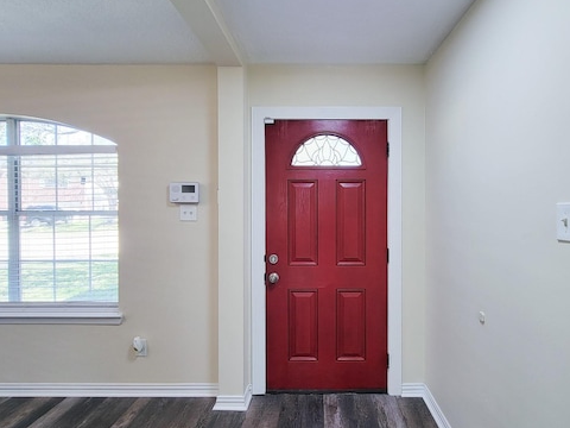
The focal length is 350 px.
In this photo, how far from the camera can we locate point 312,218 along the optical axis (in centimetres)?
251

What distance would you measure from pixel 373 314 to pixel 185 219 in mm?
1526

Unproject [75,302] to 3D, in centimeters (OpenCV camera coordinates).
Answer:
(-154, 66, 260)

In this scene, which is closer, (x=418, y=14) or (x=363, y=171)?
(x=418, y=14)

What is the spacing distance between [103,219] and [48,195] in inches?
18.1

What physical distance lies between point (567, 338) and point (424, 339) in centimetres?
148

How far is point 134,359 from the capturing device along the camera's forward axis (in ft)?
8.26

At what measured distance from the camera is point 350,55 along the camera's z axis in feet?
7.56

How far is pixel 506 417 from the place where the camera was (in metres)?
1.33

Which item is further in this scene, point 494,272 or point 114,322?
point 114,322

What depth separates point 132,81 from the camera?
258cm

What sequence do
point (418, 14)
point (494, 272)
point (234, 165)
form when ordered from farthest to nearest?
1. point (234, 165)
2. point (418, 14)
3. point (494, 272)

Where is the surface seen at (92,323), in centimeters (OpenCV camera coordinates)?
(-140, 81, 254)

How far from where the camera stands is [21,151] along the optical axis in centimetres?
266

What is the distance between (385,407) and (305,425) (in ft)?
1.89

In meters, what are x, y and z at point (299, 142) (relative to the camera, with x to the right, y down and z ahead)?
(0.11, -0.51, 2.52)

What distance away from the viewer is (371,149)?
249 cm

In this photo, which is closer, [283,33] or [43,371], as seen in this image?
[283,33]

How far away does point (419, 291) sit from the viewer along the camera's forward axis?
2422 mm

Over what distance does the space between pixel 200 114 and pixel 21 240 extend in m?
1.65

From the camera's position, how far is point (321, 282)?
2.50 meters

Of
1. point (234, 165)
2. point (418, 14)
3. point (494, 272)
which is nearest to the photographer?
point (494, 272)

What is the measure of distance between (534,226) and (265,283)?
1726 mm
